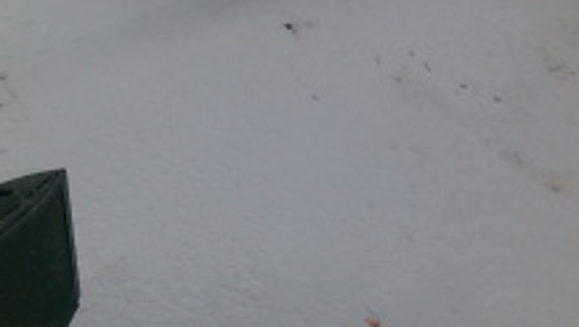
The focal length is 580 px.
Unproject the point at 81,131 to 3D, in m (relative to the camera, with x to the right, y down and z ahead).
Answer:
(-0.069, -0.010, 0.188)

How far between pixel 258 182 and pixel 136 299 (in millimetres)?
55

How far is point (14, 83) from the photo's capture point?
198mm

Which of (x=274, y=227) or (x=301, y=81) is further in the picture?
(x=301, y=81)

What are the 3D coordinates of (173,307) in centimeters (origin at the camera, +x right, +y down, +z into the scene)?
(-3.1, 3.8, 15.2)

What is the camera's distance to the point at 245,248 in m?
0.17

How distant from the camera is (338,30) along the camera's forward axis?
0.25m

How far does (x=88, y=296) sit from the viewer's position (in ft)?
0.49

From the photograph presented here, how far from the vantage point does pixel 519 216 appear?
0.19 metres

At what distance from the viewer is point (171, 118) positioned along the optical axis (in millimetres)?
199

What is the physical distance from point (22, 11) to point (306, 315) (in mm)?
166

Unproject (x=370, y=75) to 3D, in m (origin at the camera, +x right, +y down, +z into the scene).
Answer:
(0.032, -0.035, 0.233)

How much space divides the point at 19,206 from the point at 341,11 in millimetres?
207

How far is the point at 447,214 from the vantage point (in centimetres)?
18.9

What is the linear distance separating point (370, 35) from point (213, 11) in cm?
6.8

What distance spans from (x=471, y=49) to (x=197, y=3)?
0.399ft

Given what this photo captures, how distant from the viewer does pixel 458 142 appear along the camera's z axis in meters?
0.21

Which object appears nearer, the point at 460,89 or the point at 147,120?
the point at 147,120

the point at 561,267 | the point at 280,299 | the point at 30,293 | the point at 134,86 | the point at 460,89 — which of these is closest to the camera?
the point at 30,293

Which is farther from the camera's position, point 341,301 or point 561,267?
point 561,267

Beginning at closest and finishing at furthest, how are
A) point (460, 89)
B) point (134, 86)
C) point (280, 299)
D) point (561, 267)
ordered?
point (280, 299) → point (561, 267) → point (134, 86) → point (460, 89)

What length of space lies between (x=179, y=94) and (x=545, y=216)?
134 millimetres

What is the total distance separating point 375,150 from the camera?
0.20 m
